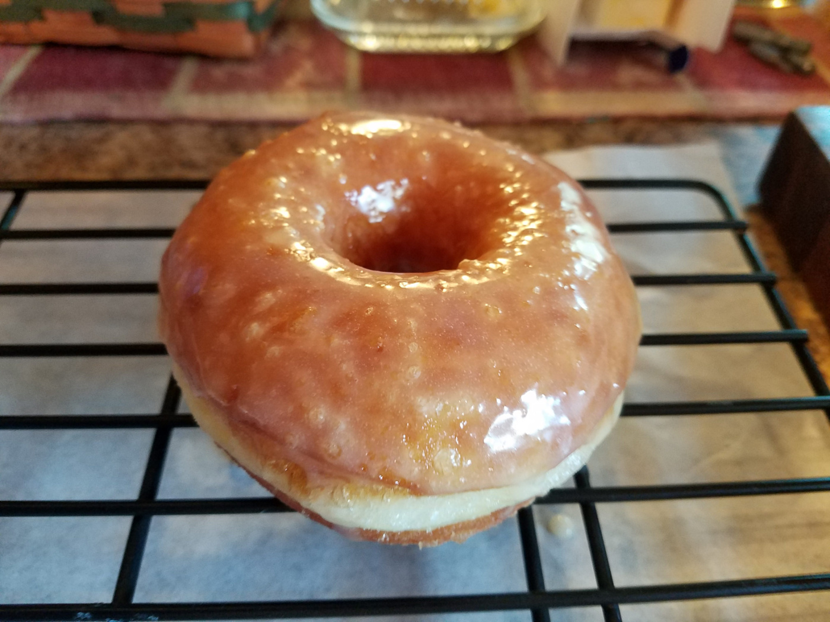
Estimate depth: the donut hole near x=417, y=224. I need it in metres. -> 0.184
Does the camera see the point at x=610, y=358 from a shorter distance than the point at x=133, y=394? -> yes
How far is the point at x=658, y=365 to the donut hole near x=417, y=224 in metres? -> 0.071
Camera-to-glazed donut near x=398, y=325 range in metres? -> 0.144
